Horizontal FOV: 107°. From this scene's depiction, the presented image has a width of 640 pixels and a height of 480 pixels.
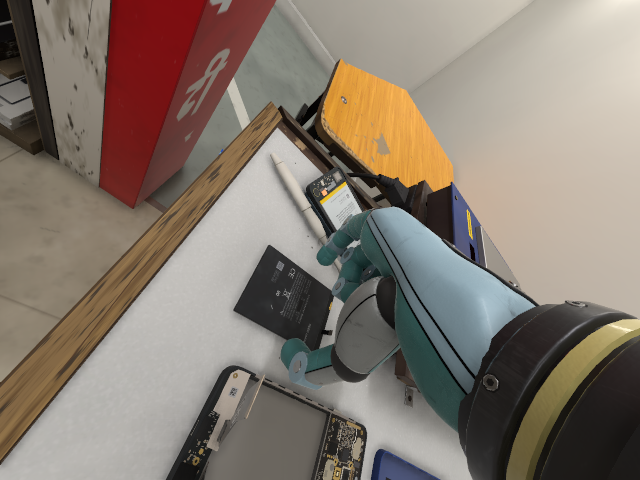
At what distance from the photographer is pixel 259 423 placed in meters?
0.166

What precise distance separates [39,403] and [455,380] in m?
0.170

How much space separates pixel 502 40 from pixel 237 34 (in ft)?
5.291

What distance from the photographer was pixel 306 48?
1.796m

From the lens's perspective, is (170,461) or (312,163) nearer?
(170,461)

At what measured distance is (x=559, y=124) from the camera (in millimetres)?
729

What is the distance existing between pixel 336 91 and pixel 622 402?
54.1 centimetres

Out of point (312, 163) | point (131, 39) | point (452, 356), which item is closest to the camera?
point (452, 356)

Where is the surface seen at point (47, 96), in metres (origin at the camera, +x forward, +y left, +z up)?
(0.509, 0.578, 0.304)

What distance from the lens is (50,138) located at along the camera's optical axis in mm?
623

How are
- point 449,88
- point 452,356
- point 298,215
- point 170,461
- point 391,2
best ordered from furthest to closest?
point 391,2 > point 449,88 > point 298,215 > point 170,461 > point 452,356

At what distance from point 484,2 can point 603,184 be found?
1.545 m

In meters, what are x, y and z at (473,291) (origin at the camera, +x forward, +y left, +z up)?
(0.071, -0.045, -0.015)

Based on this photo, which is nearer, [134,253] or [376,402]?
[134,253]

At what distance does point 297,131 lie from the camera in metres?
0.273

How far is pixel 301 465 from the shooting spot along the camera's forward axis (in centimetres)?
17.7

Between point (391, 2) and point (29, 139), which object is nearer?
point (29, 139)

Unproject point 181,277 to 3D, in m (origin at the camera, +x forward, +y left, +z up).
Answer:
(0.159, 0.092, -0.025)

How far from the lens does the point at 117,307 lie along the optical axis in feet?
0.434

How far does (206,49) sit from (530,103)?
42.53 inches

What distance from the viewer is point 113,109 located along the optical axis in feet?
1.565

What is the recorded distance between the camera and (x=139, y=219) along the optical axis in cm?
79.1

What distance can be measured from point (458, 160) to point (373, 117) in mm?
589
